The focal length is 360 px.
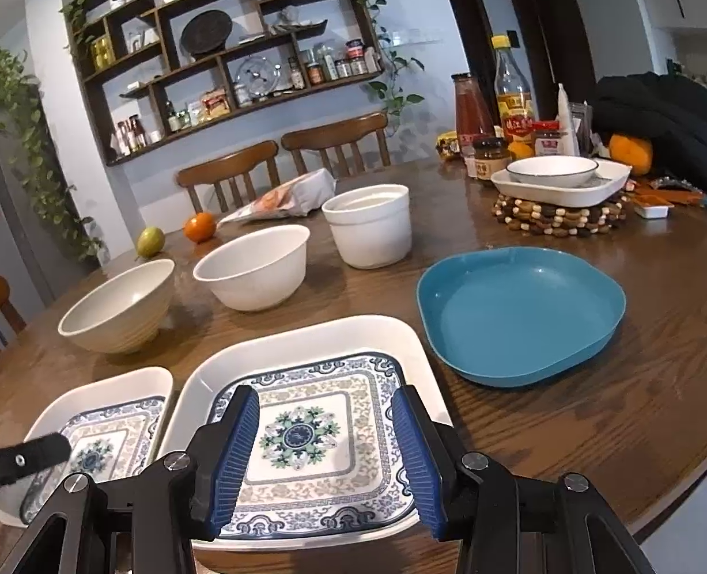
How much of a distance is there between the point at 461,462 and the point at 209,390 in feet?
0.581

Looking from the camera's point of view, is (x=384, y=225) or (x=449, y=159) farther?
(x=449, y=159)

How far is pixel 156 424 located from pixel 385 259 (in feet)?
0.758

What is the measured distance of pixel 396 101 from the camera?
1366mm

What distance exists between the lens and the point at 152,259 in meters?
0.602

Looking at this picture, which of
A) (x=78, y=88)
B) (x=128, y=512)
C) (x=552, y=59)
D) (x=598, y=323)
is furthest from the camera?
(x=552, y=59)

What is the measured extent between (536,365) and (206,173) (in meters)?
1.384

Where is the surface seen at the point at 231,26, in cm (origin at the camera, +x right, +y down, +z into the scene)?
(-47.1, -108.0, 110.4)

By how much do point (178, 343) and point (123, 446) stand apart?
0.124 m

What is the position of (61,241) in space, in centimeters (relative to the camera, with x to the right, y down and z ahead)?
(-122.7, -21.1, 112.7)

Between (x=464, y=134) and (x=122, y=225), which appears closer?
(x=464, y=134)

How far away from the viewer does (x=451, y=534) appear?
6.2cm

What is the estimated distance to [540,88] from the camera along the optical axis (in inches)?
106.22

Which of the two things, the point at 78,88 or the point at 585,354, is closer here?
the point at 585,354

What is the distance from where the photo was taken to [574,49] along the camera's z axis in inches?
81.42

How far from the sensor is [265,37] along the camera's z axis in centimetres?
110.6

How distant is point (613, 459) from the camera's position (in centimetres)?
11.1

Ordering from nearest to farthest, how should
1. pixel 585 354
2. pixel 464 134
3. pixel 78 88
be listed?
pixel 585 354
pixel 464 134
pixel 78 88

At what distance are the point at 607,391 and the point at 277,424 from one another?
178mm

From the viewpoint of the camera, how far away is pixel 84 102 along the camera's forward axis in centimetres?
104.2

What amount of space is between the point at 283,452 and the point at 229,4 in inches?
67.19

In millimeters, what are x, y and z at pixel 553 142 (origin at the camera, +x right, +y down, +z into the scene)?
(289, -207, 421)

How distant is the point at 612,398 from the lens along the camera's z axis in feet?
0.456
